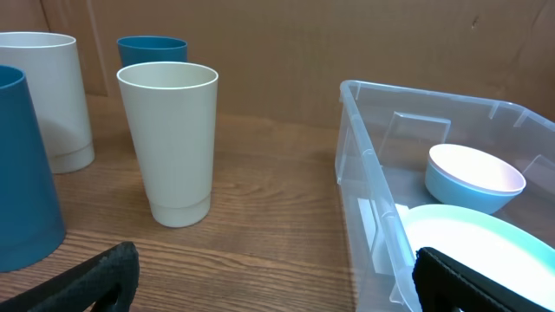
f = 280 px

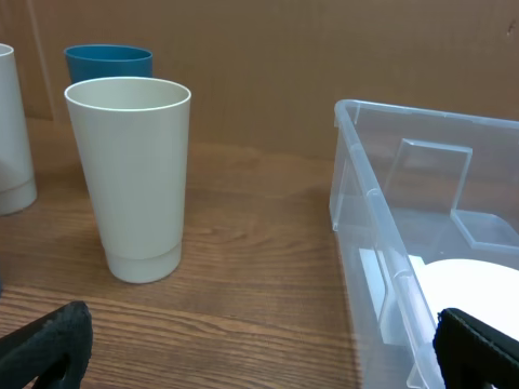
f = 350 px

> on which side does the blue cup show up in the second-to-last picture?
left
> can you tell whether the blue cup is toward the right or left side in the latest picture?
left
